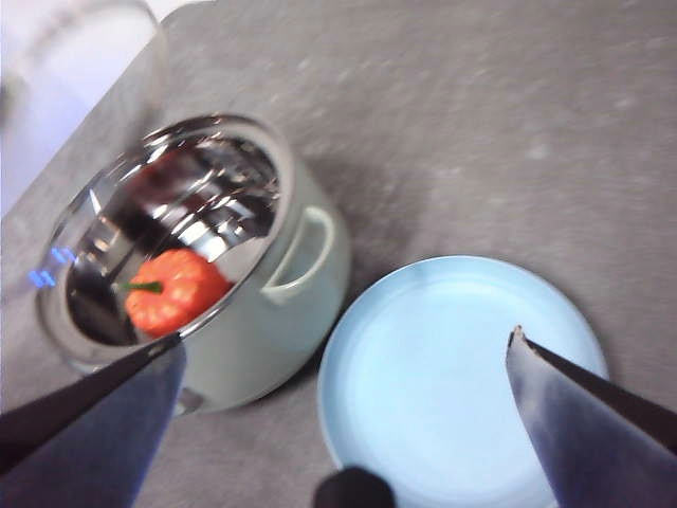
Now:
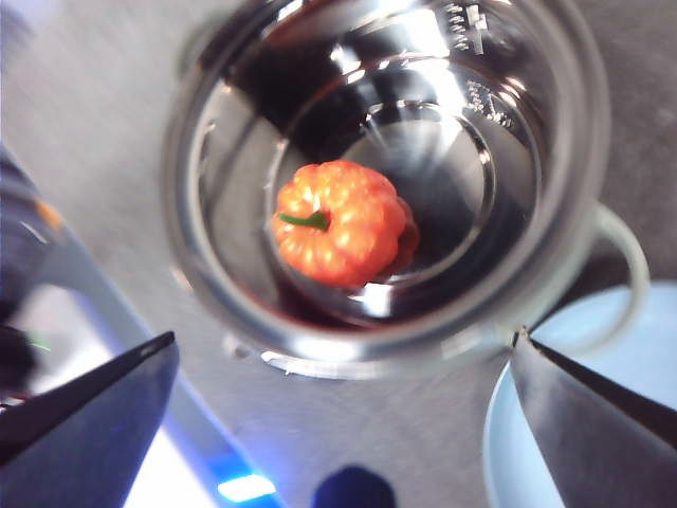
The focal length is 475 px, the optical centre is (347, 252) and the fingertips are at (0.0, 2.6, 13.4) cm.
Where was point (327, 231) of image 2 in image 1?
[163, 292]
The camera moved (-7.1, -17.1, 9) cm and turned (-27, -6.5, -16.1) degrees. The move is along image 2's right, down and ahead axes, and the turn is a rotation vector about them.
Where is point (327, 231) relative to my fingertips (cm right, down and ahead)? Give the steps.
Same point in image 1: (163, 292)
Lens distortion: small
With the camera's turn undone = (163, 292) rotated by (27, 6.5, 16.1) degrees = (237, 13)
Disparity in y = 13 − 231 = -218 px
Pixels from centre = 13 − 252 = -239 px
Depth = (focal length × move down − pixels from centre × move ahead) / disparity = (475 × (-17.1) − (-239) × 9) / (-218) = (-8122.5 − (-2151)) / (-218) = -5971.5 / (-218) = 27.4 cm
Right of the camera = (x − centre x) × depth / focal length = (327 − 347) × 27.4 / 475 = -1.2 cm
Down from the camera = (y − centre y) × depth / focal length = (231 − 252) × 27.4 / 475 = -1.2 cm
From the fingertips = (right, down, depth) − fingertips = (-1.2, -1.2, 27.4) − (0.0, 2.6, 13.4) = (-1.2, -3.8, 14.0) cm
Between the fingers? no
